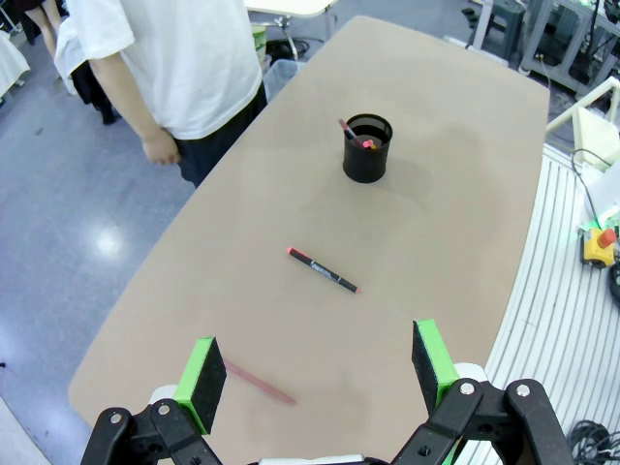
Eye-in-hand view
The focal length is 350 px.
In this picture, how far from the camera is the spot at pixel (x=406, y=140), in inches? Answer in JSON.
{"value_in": 26.9}
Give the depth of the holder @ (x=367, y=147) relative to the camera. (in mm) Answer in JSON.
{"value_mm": 553}
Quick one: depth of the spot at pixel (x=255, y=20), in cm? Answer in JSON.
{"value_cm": 239.4}
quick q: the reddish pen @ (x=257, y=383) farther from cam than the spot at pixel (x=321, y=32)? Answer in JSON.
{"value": false}
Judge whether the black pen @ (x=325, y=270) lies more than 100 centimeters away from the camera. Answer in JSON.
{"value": false}
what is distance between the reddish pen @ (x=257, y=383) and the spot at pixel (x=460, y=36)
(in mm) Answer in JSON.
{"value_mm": 2898}
